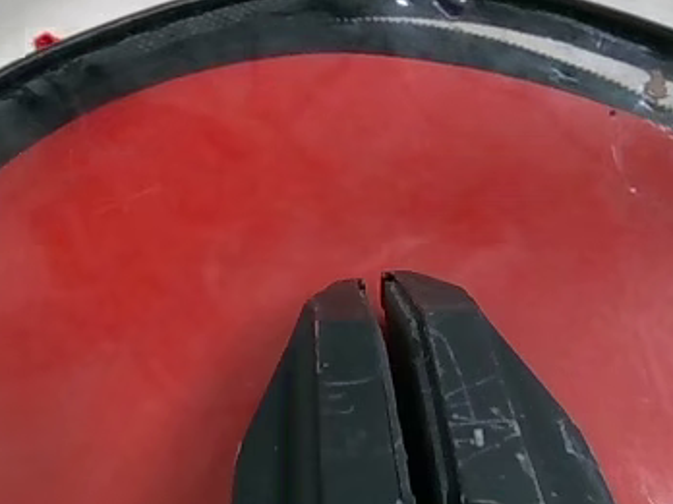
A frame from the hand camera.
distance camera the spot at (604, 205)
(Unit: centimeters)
13.3 centimeters
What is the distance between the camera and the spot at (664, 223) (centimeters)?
13.2 centimeters
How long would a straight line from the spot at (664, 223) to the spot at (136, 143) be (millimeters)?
92 millimeters
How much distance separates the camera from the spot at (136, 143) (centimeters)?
13.0 centimeters
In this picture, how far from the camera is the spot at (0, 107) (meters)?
0.126 meters
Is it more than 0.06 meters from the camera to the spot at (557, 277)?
yes
